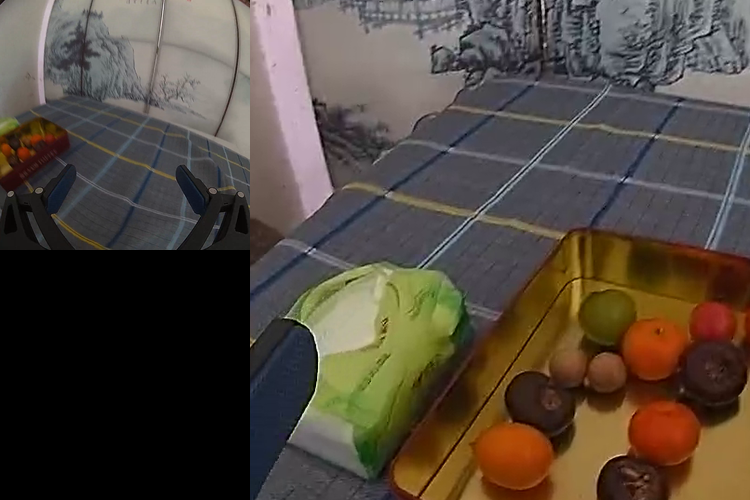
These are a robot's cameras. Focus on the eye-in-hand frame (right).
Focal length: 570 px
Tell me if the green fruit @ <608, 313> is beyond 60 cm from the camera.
No
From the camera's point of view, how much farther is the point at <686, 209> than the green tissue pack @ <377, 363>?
19.7 cm
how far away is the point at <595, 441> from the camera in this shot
31.6 cm
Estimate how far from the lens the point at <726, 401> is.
31.0 cm
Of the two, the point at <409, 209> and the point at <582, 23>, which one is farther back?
The point at <582, 23>
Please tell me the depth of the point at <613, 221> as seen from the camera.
49.6 cm
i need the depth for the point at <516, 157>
60.9 cm
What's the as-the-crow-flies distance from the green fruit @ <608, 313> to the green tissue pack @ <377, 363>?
14.8 cm
